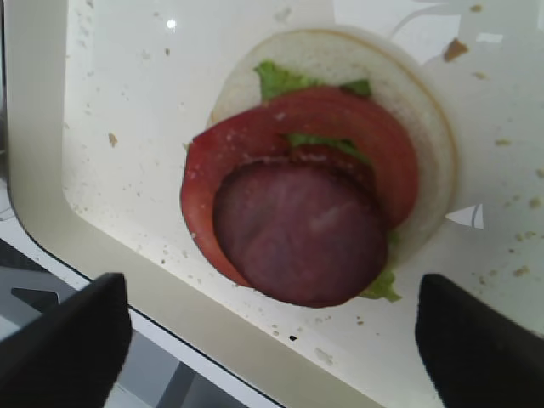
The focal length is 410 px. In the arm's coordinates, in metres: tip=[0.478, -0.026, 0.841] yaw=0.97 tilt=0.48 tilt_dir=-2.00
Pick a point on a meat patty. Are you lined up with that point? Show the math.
Meat patty: pixel (301, 231)
Spot straight below the gripper: (303, 265)
Error right in the picture ≈ -0.003 m
Error up in the picture ≈ 0.011 m
Picture right, in the arm's axes = (cos(yaw), sin(yaw)) = (cos(0.97), sin(0.97)) = (0.565, 0.825)
Picture up, in the arm's axes = (-sin(yaw), cos(yaw)) = (-0.825, 0.565)
Move = error right × picture right + error up × picture up = -0.003 × (0.565, 0.825) + 0.011 × (-0.825, 0.565) = (-0.011, 0.004) m
Target = tip + move = (0.478, -0.026) + (-0.011, 0.004) = (0.467, -0.022) m
Length of the move = √((-0.011)² + 0.004²) = 0.012 m
Lined up (within 0.02 m)? 0.012 < 0.02, so yes
